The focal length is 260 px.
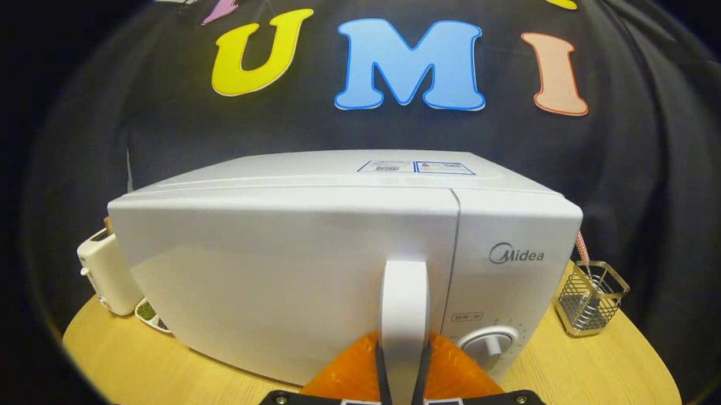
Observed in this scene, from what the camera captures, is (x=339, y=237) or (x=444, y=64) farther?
(x=444, y=64)

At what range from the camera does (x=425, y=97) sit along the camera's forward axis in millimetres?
528

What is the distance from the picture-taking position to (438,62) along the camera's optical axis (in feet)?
1.621

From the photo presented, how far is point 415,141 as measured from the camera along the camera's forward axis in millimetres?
563

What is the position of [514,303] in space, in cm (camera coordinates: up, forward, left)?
(-6.4, 11.6, -8.6)

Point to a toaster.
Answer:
(106, 272)

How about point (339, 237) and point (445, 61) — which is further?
point (445, 61)

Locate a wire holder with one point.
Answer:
[590, 296]

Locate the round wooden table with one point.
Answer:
(192,403)

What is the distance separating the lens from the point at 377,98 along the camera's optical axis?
551mm

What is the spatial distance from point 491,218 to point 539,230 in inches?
1.09

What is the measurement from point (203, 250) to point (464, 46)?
2.140 ft

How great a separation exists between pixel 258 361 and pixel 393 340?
17.2 centimetres

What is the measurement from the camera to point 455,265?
0.114 m

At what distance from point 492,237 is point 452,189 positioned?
3.3 centimetres

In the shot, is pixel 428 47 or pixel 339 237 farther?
pixel 428 47

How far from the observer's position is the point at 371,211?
0.113m

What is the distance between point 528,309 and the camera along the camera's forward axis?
116 mm

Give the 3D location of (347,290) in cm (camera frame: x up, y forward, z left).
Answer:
(-5.3, 12.9, 0.8)

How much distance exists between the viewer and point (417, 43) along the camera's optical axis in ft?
1.604

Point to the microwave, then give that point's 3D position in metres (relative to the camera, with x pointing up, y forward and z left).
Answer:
[334,268], at (-0.038, 0.126, 0.014)
